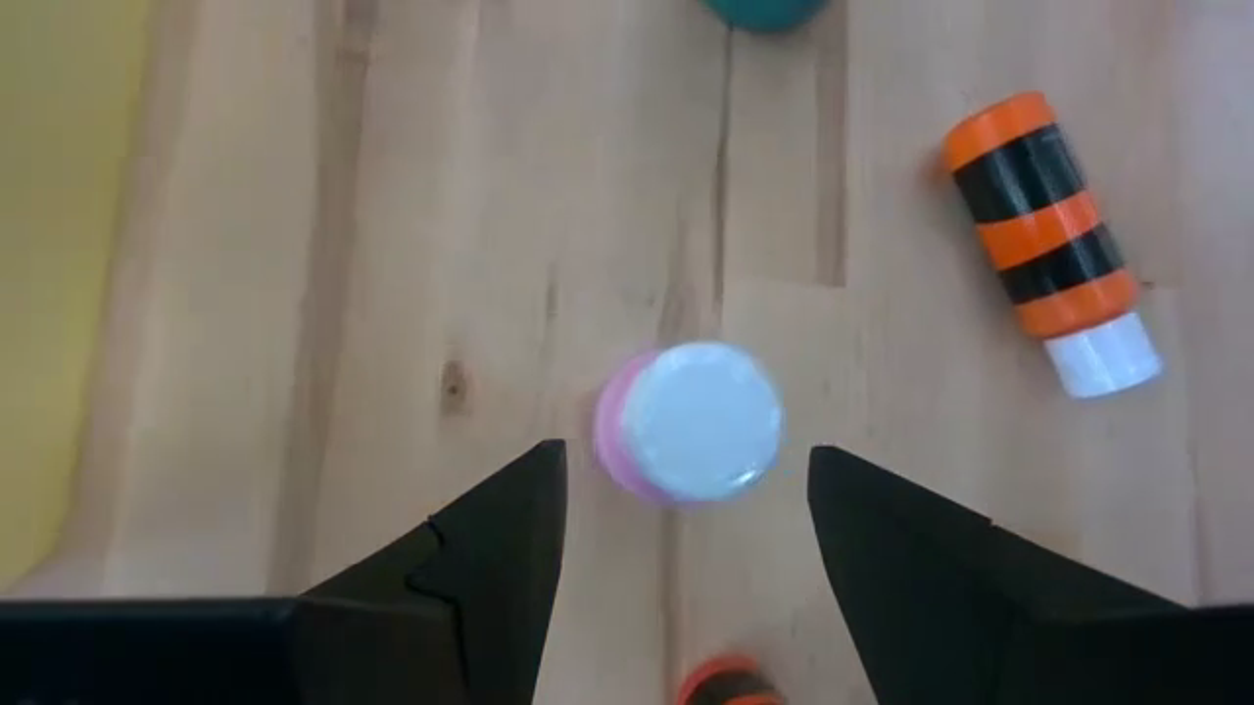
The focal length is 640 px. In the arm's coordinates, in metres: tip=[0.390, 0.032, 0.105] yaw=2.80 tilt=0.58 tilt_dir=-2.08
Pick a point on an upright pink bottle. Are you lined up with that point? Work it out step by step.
Upright pink bottle: at (686, 420)
Where the gripper would land: (691, 469)
Error right in the image: about -0.002 m
Error up in the image: about 0.007 m
Image right, in the arm's axes = (cos(yaw), sin(yaw)) = (cos(2.80), sin(2.80)) = (-0.942, 0.335)
Image up, in the arm's axes = (-sin(yaw), cos(yaw)) = (-0.335, -0.942)
Move = error right * image right + error up * image up = -0.002 * (-0.942, 0.335) + 0.007 * (-0.335, -0.942) = (0.000, -0.007) m
New position = tip + move = (0.390, 0.032) + (0.000, -0.007) = (0.390, 0.025) m
Distance to move = sqrt(0.000^2 + (-0.007)^2) = 0.007 m
Lined up (within 0.02 m)? 0.007 < 0.02, so yes
